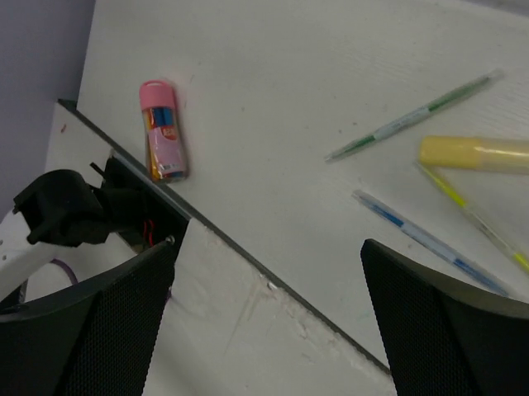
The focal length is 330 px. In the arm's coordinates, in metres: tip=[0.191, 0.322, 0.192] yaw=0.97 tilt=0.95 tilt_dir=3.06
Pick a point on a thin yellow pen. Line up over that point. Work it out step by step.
Thin yellow pen: pixel (475, 216)
Going straight down, the gripper lands at: (382, 207)
Gap right in the image ≈ 0.073 m
Gap up in the image ≈ -0.002 m
Image right, in the arm's axes = (cos(yaw), sin(yaw)) = (cos(0.97), sin(0.97)) = (0.565, 0.825)
Image up, in the arm's axes = (-sin(yaw), cos(yaw)) = (-0.825, 0.565)
Move = gap right · image right + gap up · image up = 0.073 · (0.565, 0.825) + (-0.002) · (-0.825, 0.565) = (0.043, 0.059) m
New position = tip + move = (0.191, 0.322) + (0.043, 0.059) = (0.234, 0.381) m
Distance to move = √(0.043² + 0.059²) = 0.073 m
Lined up before the move (within 0.02 m)? 0.073 ≥ 0.02, so no
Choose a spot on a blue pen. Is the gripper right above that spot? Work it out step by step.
Blue pen: pixel (430, 242)
Going straight down, the gripper lands at: (382, 207)
Gap right in the image ≈ 0.042 m
Gap up in the image ≈ -0.027 m
Image right, in the arm's axes = (cos(yaw), sin(yaw)) = (cos(0.97), sin(0.97)) = (0.565, 0.825)
Image up, in the arm's axes = (-sin(yaw), cos(yaw)) = (-0.825, 0.565)
Move = gap right · image right + gap up · image up = 0.042 · (0.565, 0.825) + (-0.027) · (-0.825, 0.565) = (0.046, 0.019) m
New position = tip + move = (0.191, 0.322) + (0.046, 0.019) = (0.237, 0.341) m
Distance to move = √(0.046² + 0.019²) = 0.050 m
Lined up (within 0.02 m)? 0.050 ≥ 0.02, so no
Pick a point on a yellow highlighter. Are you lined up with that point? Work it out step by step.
Yellow highlighter: pixel (475, 154)
Going straight down, the gripper lands at: (382, 207)
Gap right in the image ≈ 0.071 m
Gap up in the image ≈ 0.046 m
Image right, in the arm's axes = (cos(yaw), sin(yaw)) = (cos(0.97), sin(0.97)) = (0.565, 0.825)
Image up, in the arm's axes = (-sin(yaw), cos(yaw)) = (-0.825, 0.565)
Move = gap right · image right + gap up · image up = 0.071 · (0.565, 0.825) + 0.046 · (-0.825, 0.565) = (0.002, 0.085) m
New position = tip + move = (0.191, 0.322) + (0.002, 0.085) = (0.193, 0.407) m
Distance to move = √(0.002² + 0.085²) = 0.085 m
Lined up (within 0.02 m)? 0.085 ≥ 0.02, so no
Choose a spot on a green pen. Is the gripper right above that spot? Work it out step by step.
Green pen: pixel (413, 115)
Going straight down, the gripper lands at: (382, 207)
Gap right in the image ≈ 0.024 m
Gap up in the image ≈ 0.080 m
Image right, in the arm's axes = (cos(yaw), sin(yaw)) = (cos(0.97), sin(0.97)) = (0.565, 0.825)
Image up, in the arm's axes = (-sin(yaw), cos(yaw)) = (-0.825, 0.565)
Move = gap right · image right + gap up · image up = 0.024 · (0.565, 0.825) + 0.080 · (-0.825, 0.565) = (-0.052, 0.065) m
New position = tip + move = (0.191, 0.322) + (-0.052, 0.065) = (0.139, 0.387) m
Distance to move = √((-0.052)² + 0.065²) = 0.083 m
Lined up (within 0.02 m)? 0.083 ≥ 0.02, so no
